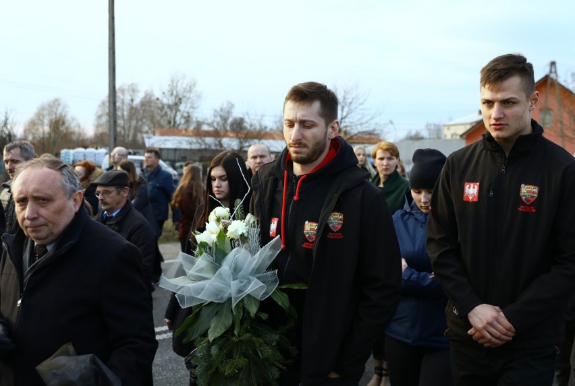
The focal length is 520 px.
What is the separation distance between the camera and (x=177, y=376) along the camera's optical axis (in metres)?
5.14

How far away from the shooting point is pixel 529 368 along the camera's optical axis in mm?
2607

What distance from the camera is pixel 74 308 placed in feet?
7.55

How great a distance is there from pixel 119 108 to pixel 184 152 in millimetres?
23110

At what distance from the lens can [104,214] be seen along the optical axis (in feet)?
16.4

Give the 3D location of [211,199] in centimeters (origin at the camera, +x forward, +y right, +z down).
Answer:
(440, -65, 6)

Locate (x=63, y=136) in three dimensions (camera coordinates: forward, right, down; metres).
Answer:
(39.50, -17.14, -4.33)

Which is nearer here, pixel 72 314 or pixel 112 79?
pixel 72 314

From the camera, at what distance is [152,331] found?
8.27 ft

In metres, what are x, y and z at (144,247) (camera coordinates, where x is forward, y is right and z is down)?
(4.56, -1.26, 0.48)

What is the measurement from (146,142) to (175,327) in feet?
182

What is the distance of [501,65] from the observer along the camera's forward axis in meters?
2.75

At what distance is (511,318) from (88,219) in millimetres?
2139

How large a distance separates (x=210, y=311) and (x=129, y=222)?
2356 millimetres

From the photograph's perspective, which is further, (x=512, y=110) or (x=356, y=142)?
(x=356, y=142)

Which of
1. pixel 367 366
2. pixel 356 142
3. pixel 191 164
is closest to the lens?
pixel 367 366

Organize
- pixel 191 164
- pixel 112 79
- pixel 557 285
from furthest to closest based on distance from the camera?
pixel 112 79 > pixel 191 164 > pixel 557 285

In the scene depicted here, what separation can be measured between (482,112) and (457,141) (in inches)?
1385

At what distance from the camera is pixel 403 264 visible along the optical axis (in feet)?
12.1

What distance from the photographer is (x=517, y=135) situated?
2760mm

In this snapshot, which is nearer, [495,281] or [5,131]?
[495,281]

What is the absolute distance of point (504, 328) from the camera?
2.59 m

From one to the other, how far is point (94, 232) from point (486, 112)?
6.98ft
